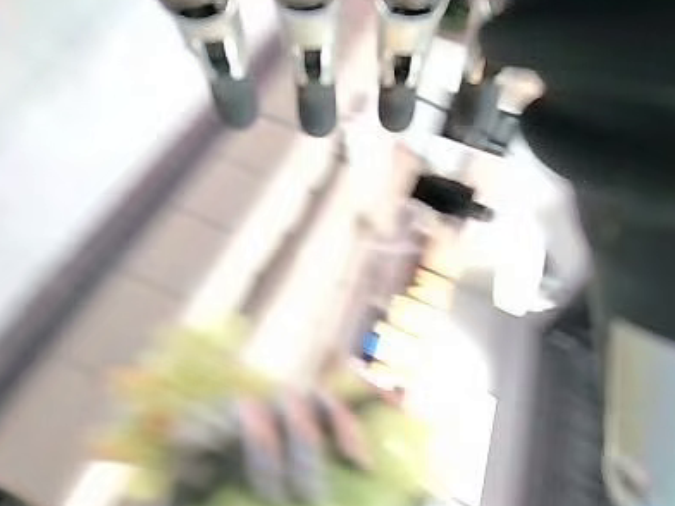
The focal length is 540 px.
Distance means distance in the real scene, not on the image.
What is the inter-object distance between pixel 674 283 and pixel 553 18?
30 mm

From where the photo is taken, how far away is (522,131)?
6.7cm

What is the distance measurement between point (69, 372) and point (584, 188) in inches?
56.05

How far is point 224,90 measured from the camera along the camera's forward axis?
146 mm

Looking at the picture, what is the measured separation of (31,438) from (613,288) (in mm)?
1410

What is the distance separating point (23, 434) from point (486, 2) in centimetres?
142.6

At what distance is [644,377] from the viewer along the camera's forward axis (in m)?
0.066

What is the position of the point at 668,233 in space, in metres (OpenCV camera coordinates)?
(0.034, -0.002, 0.055)

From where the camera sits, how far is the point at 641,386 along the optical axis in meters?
0.067

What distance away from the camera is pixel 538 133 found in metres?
0.063

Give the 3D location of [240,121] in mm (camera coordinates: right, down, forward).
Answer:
(-30, -41, 170)

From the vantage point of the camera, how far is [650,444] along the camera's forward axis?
0.069 metres

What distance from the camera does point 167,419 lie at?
0.753 ft

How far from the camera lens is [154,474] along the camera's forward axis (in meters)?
0.219

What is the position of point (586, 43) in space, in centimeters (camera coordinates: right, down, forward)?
(2.3, -2.0, 5.0)

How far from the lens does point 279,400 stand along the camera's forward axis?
239 millimetres
